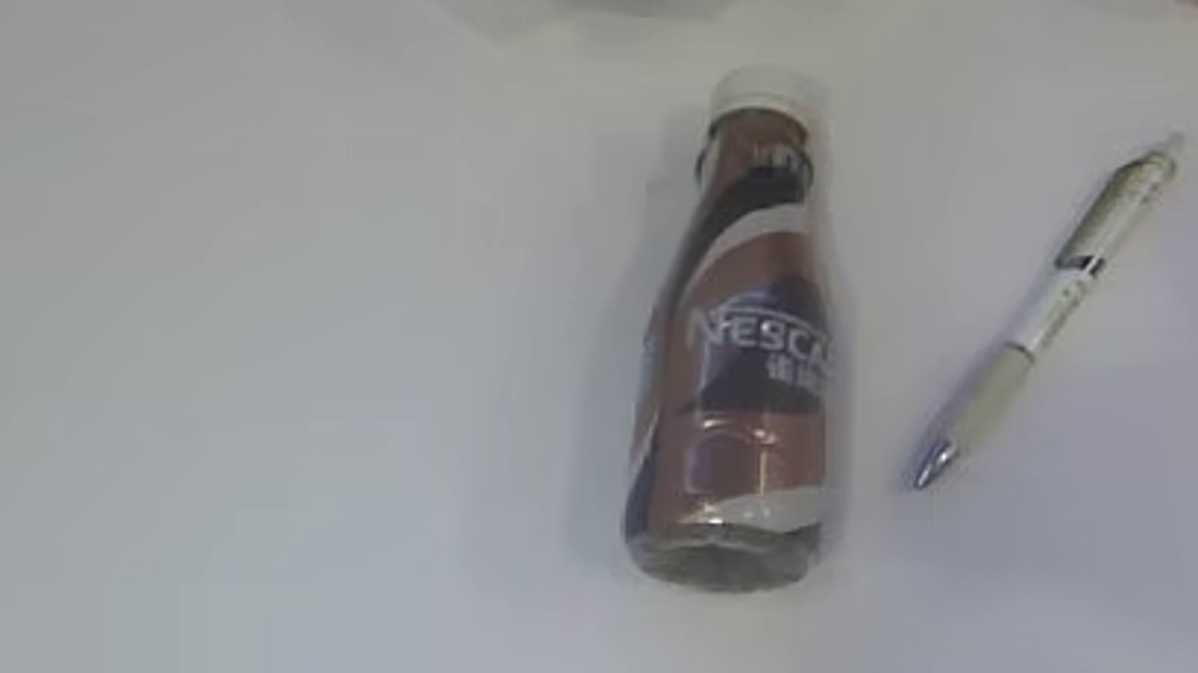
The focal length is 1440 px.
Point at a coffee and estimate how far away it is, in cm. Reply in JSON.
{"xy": [744, 345], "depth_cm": 41.1}
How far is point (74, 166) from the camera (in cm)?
52.2
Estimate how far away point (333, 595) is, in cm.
45.9
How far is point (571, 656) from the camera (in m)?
0.45
